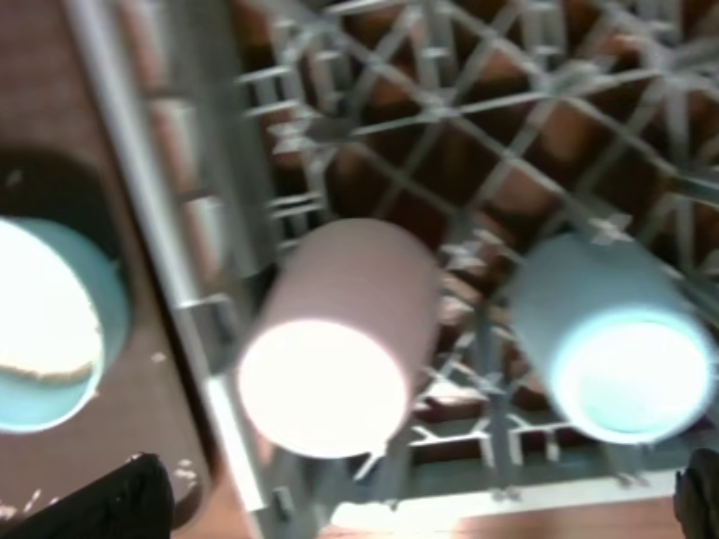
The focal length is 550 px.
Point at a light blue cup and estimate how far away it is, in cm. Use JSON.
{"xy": [622, 361], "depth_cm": 18.6}
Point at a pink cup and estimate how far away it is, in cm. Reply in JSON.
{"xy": [333, 336], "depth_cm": 17.5}
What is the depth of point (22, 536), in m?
0.065
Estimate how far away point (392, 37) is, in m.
0.248
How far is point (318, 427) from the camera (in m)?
0.187
